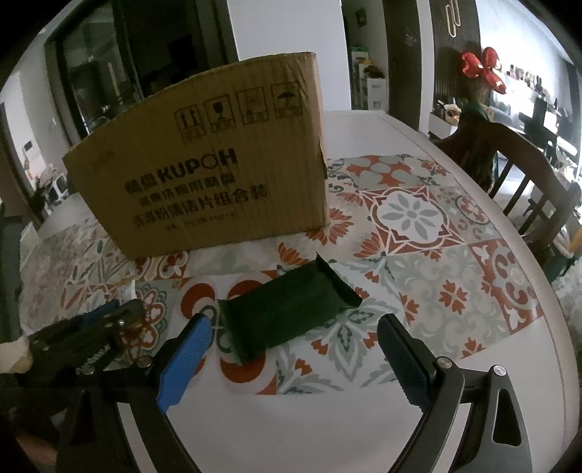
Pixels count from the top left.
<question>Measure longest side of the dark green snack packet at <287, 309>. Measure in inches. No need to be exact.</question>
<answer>3 inches</answer>
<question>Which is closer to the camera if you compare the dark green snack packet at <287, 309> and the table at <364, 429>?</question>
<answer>the table</answer>
